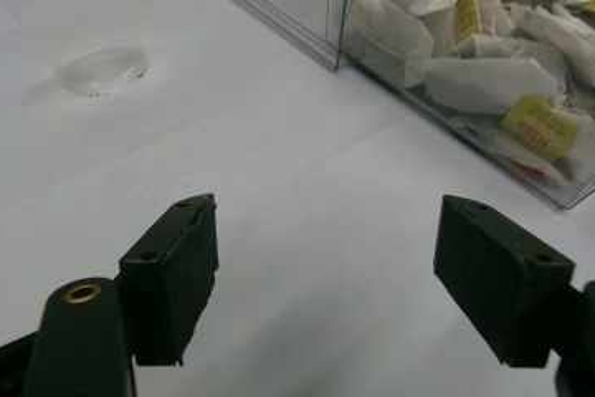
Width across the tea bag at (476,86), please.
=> 1.0 inches
